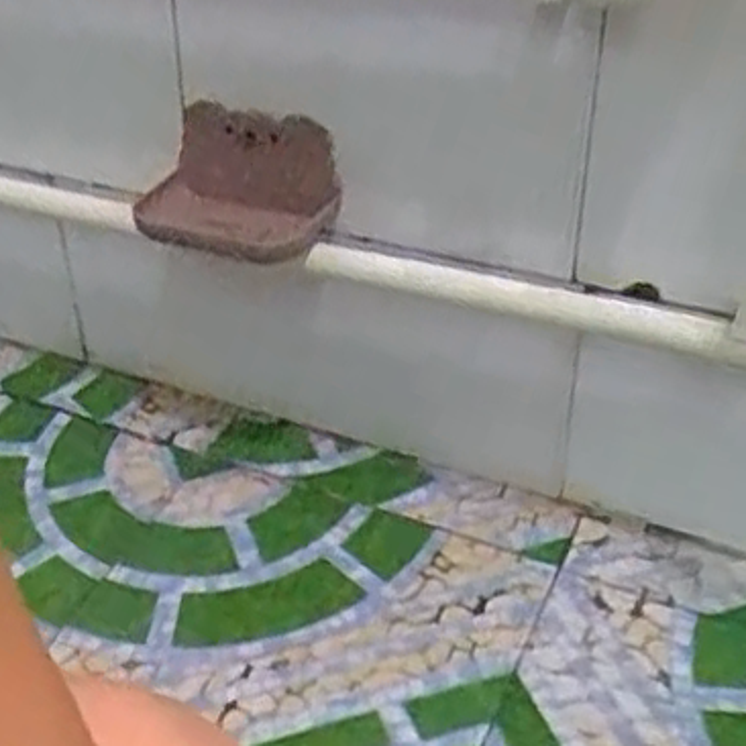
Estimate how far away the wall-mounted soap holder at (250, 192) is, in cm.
80.9
